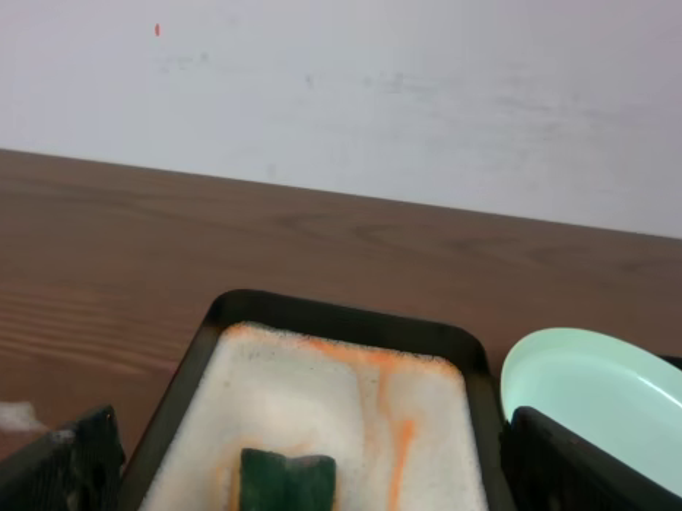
Query: How far is the black tray at column 341, row 323 from my fingertips (mm)?
Result: Approximately 256 mm
Query: What's the left-right separation from the fingertips to the green sponge at column 288, row 483 (mm)?
Result: Left by 11 mm
Query: How far does the hand have to reach forward to get level with the green sponge at column 288, row 483 (mm)?
Result: Approximately 84 mm
